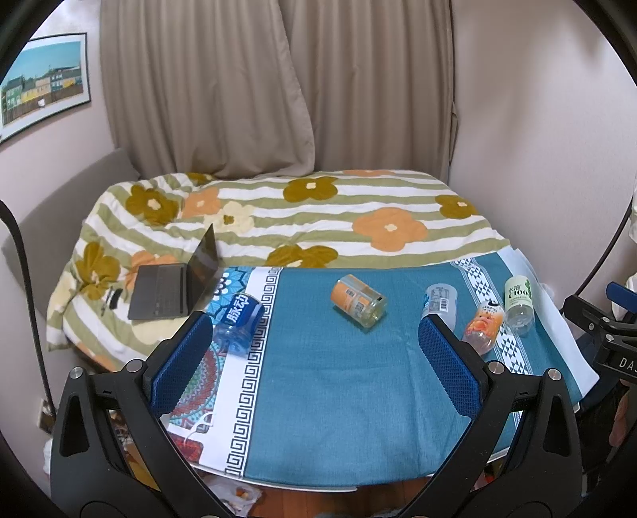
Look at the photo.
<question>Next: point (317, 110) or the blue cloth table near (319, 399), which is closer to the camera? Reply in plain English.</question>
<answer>The blue cloth table near (319, 399) is closer to the camera.</answer>
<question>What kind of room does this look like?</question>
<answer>a bedroom</answer>
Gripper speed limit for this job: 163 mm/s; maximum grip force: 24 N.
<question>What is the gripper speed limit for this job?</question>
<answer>The gripper speed limit is 163 mm/s.</answer>
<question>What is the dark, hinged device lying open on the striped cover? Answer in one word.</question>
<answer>laptop</answer>
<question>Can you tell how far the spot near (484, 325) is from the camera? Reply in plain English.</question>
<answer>Roughly 294 millimetres from the viewpoint.</answer>
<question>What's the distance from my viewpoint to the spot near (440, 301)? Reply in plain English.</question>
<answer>That's 341 millimetres.</answer>
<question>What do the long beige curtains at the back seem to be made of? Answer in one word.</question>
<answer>fabric</answer>
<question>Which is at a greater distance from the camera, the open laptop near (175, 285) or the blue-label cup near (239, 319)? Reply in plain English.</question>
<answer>The open laptop is farther.</answer>
